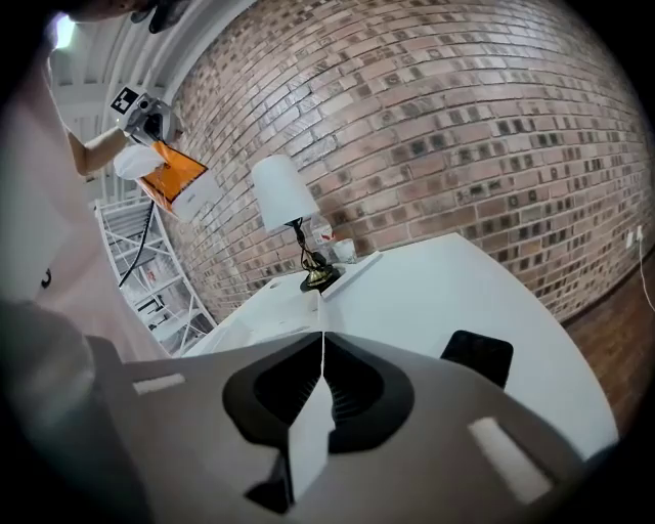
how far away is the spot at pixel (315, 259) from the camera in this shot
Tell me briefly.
It's roughly 0.494m from the lens.
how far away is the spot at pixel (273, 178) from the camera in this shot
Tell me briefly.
Roughly 0.421m.
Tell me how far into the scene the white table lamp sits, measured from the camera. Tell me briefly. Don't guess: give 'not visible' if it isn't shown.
The camera is 0.429m from the white table lamp.
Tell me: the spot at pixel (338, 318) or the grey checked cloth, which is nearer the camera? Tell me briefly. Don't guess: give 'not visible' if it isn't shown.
not visible
